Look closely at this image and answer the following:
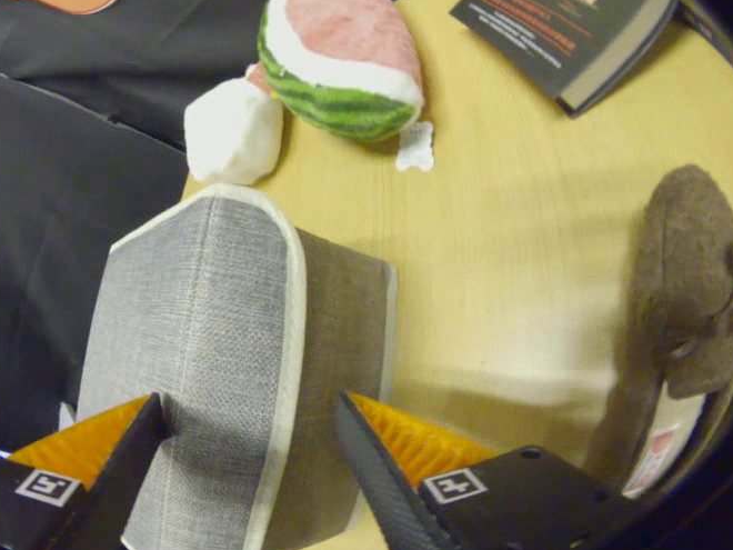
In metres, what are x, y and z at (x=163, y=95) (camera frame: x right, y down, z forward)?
(-0.463, -0.505, 0.660)

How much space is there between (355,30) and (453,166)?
157 mm

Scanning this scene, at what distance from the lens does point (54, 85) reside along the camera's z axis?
527 millimetres

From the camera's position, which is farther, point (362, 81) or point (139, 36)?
point (139, 36)

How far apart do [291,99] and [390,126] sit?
3.94 inches

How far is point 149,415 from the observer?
11.4 centimetres

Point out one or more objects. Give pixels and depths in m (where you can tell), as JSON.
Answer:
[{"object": "watermelon-slice plush", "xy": [344, 53], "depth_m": 0.239}, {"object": "pale wooden table", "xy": [516, 203], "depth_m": 0.250}, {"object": "brown fuzzy shoe", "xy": [694, 281]}, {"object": "grey fabric storage box", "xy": [206, 326], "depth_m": 0.134}, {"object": "dark book", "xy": [566, 3]}]

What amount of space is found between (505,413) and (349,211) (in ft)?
0.817

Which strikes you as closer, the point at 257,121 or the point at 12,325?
the point at 257,121

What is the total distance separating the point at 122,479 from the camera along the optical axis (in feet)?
0.249

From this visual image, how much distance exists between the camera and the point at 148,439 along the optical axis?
0.108m

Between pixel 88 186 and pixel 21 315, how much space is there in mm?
454

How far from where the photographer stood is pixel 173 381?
0.422 ft

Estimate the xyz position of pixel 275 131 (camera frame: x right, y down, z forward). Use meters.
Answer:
(-0.101, -0.197, 0.388)

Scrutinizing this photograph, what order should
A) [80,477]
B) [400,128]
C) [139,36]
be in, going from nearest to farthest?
[80,477] → [400,128] → [139,36]

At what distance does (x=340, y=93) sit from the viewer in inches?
9.76

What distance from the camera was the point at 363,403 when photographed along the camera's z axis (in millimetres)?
148

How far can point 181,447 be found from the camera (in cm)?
12.0
